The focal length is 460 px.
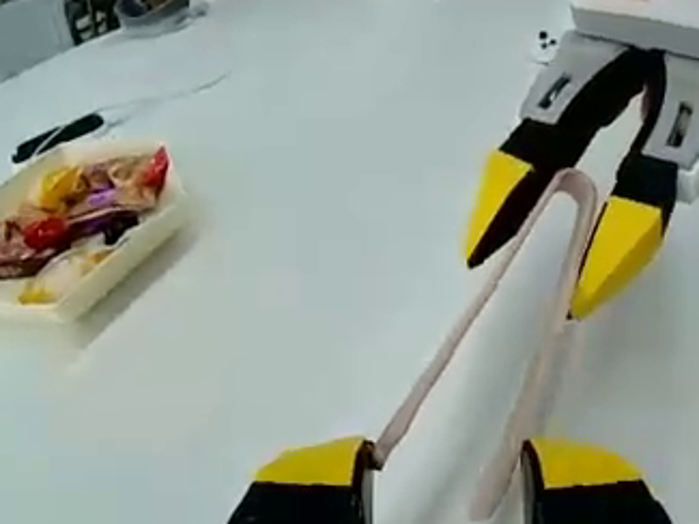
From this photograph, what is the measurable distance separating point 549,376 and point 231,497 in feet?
0.53

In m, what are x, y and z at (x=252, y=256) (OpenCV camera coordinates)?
(-0.062, -0.003, 0.287)

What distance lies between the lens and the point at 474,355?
0.734 ft

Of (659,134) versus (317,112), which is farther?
(317,112)

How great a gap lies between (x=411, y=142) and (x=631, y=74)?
23.3 centimetres

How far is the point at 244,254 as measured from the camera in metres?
0.29

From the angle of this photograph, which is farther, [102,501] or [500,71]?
[500,71]

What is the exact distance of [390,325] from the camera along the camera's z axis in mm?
243

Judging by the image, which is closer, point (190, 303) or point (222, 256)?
point (190, 303)

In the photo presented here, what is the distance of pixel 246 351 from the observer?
23.2 cm

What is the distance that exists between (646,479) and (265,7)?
1059mm

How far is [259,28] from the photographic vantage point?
0.74 meters

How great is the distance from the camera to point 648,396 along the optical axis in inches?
7.55

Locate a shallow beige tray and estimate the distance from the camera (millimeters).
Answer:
(67, 228), 277 millimeters

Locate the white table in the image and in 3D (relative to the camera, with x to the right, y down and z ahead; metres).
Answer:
[278,129], at (-0.071, -0.124, 0.421)

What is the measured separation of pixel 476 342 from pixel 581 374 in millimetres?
59

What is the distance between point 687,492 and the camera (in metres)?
0.15

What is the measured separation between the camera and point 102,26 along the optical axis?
3.19m

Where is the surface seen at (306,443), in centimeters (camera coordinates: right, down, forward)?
(-2.2, 8.1, 19.3)
